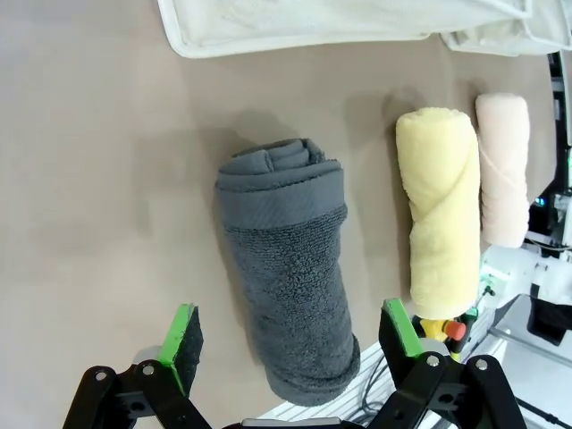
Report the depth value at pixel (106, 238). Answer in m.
Maybe 0.191 metres.

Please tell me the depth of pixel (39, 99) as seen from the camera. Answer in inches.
Roughly 5.9 inches.

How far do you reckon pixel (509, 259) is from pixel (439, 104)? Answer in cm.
Best guess: 59.4 centimetres.

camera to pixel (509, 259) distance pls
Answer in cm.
Roughly 69.4 centimetres from the viewpoint.

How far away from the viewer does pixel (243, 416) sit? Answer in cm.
The depth is 27.5 centimetres.

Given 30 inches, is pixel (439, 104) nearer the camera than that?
yes

